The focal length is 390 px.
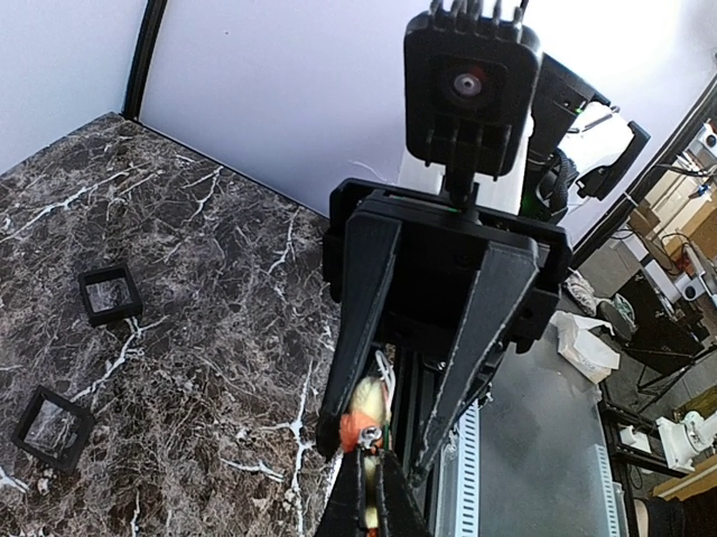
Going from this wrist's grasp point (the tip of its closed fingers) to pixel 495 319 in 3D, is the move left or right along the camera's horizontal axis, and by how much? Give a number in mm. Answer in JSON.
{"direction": "right", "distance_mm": 41}

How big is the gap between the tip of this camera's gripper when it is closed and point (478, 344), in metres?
0.05

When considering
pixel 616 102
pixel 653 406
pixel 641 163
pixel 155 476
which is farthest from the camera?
pixel 653 406

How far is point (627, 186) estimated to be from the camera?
24.76 inches

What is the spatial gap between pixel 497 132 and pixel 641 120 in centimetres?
69.9

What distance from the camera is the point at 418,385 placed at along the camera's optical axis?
54.5 cm

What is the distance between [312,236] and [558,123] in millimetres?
539

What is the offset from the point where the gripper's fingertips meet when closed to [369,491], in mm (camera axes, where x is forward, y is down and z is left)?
(-18, -5, -1)

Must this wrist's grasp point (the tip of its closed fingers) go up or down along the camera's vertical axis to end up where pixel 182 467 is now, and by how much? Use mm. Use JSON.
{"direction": "down", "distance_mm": 150}

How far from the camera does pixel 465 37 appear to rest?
3.19 inches

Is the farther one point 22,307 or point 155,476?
point 22,307

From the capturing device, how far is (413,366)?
56.8 cm

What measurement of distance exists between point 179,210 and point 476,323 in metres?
0.56

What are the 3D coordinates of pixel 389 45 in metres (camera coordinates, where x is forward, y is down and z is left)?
(0.574, -0.374, -0.062)

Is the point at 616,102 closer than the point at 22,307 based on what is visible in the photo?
No

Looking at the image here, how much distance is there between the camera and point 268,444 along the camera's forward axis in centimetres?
39.0

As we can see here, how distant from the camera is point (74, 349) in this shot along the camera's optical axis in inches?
13.67

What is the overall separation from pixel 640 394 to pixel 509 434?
2.84m

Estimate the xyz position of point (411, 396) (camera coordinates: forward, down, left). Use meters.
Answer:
(0.524, 0.185, -0.084)

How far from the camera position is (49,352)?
327 mm

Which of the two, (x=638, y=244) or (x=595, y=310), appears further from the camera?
(x=595, y=310)

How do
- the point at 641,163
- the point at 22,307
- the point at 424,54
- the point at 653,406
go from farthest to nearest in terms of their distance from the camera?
the point at 653,406 > the point at 641,163 > the point at 22,307 > the point at 424,54

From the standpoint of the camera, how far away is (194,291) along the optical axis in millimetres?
486

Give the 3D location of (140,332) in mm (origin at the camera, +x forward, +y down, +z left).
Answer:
(406, 79, 253)

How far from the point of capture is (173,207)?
0.57 metres

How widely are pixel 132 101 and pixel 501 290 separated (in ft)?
2.85

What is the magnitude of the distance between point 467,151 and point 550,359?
78.5cm
